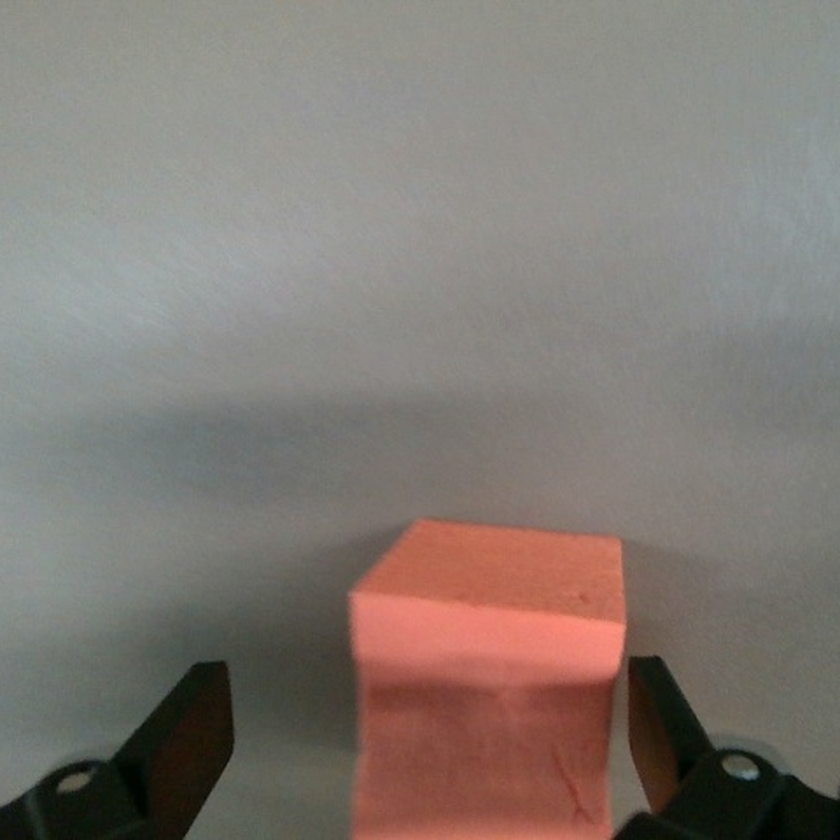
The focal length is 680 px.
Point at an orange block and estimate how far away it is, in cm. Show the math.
Location: (489, 630)
Endpoints: (359, 679), (613, 679)
Apparent size = 613 - 359 = 254 px
Actual size: about 5.6 cm
Depth = focal length * actual size / apparent size = 680 * 5.6 / 254 = 15.0 cm
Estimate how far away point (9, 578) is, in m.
0.213
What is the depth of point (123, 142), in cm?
18.4
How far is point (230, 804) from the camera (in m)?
0.212
